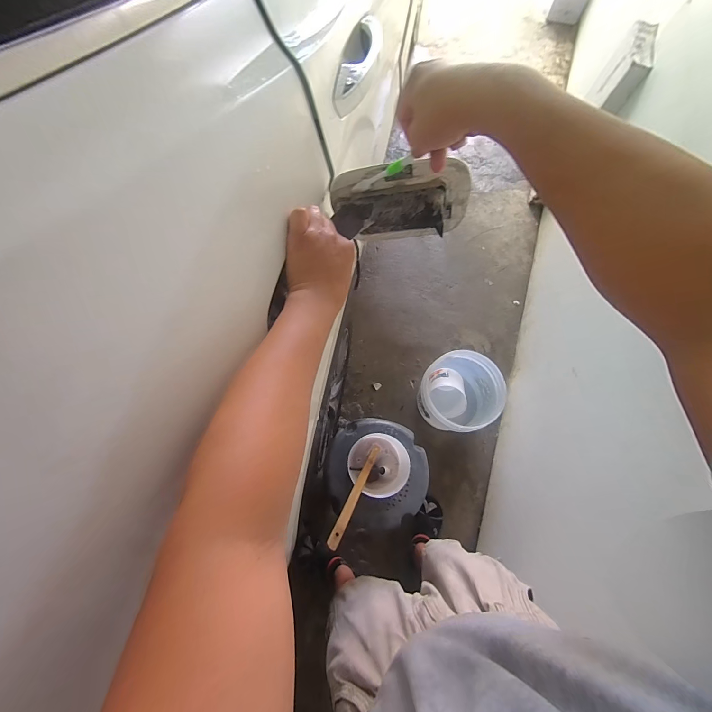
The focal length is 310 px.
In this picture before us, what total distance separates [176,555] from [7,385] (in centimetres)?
15.7

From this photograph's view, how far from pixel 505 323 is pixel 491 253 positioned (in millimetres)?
470

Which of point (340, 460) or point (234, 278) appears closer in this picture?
point (234, 278)

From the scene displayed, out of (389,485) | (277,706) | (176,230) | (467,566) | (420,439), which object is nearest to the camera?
(277,706)

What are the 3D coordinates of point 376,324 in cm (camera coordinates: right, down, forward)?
(10.3, -16.1, 157.5)

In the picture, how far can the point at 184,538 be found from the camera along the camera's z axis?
0.185 m

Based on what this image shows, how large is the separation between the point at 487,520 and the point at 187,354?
4.524 ft

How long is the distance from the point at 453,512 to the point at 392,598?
0.736 meters

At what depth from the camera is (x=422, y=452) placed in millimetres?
970

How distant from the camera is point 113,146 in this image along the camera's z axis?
0.246 metres

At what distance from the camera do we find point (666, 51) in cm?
114.0

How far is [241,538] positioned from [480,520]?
1.392 meters

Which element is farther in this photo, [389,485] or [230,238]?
[389,485]

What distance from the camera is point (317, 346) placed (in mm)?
330

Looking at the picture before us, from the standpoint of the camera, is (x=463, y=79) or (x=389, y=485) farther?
(x=389, y=485)

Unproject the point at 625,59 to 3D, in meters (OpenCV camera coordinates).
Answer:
(1.097, -1.203, 1.253)

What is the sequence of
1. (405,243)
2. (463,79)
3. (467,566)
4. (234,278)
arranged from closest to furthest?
1. (463,79)
2. (234,278)
3. (467,566)
4. (405,243)

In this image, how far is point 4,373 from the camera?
20.0 centimetres

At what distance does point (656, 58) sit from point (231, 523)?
6.585ft

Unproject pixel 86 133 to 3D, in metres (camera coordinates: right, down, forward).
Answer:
(-0.198, -0.163, 0.226)

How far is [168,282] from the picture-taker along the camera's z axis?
0.911 feet

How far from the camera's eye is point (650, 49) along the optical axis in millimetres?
1215

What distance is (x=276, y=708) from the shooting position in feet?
0.499
